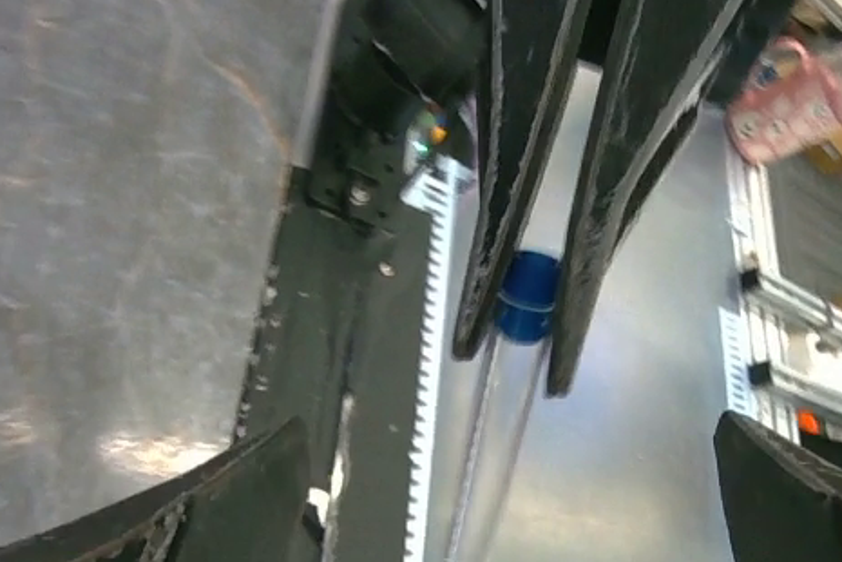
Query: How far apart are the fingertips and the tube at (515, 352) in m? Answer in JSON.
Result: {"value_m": 0.018}
